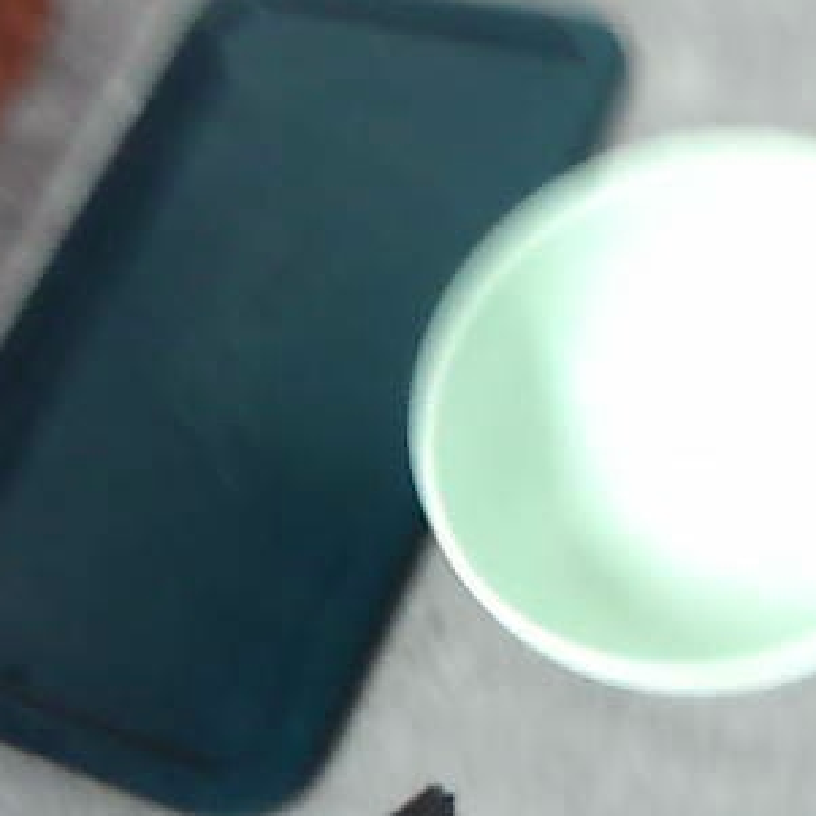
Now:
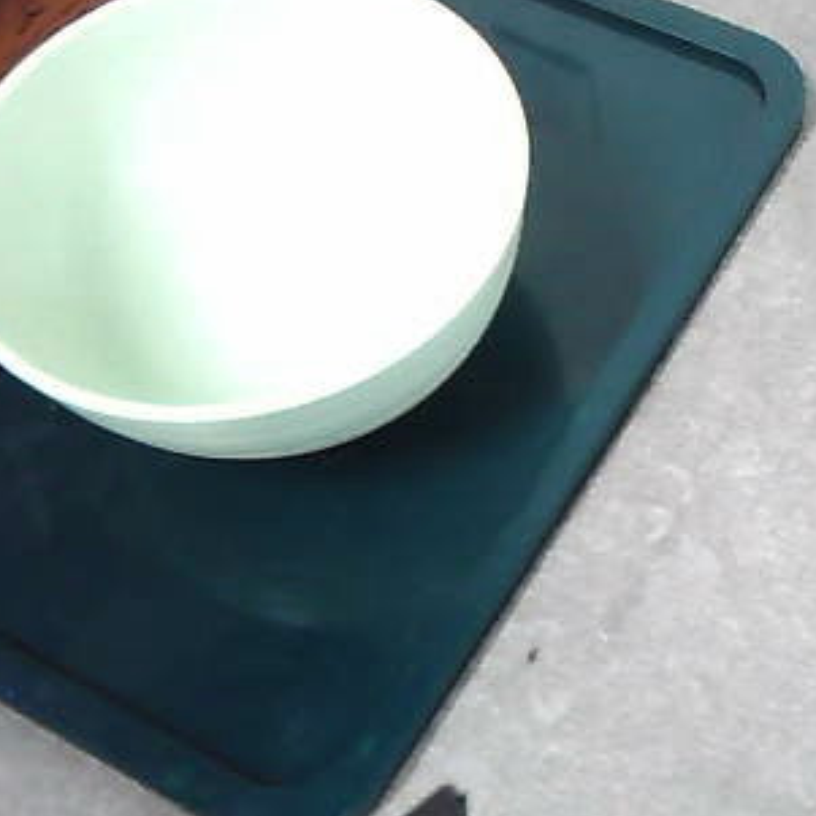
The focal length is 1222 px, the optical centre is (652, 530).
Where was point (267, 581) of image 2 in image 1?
[206, 602]
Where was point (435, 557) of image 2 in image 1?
[342, 554]
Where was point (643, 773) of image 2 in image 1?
[542, 711]
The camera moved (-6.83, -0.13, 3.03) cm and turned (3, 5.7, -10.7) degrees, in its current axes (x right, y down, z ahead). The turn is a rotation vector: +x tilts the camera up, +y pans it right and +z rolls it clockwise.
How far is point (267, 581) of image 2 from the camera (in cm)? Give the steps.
Same point in image 1: (206, 602)
Lens distortion: small
Corrected for the turn = (206, 602) rotated by (-3, -5.7, 10.7) degrees = (50, 571)
Shift in x = 50 - 267 = -217 px
Pixels from centre = 50 - 652 = -602 px
Depth = (focal length * move right - pixels from centre * move ahead) / shift = (1222 * (-6.83) - (-602) * 3.03) / (-217) = (-8346.26 - (-1824.06)) / (-217) = -6522.2 / (-217) = 30.1 cm
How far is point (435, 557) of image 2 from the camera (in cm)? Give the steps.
Same point in image 1: (342, 554)
Lens distortion: small
Corrected for the turn = (342, 554) rotated by (-3, -5.7, 10.7) degrees = (204, 548)
Shift in x = 204 - 435 = -231 px
Pixels from centre = 204 - 652 = -448 px
Depth = (focal length * move right - pixels from centre * move ahead) / shift = (1222 * (-6.83) - (-448) * 3.03) / (-231) = (-8346.26 - (-1357.44)) / (-231) = -6988.82 / (-231) = 30.3 cm
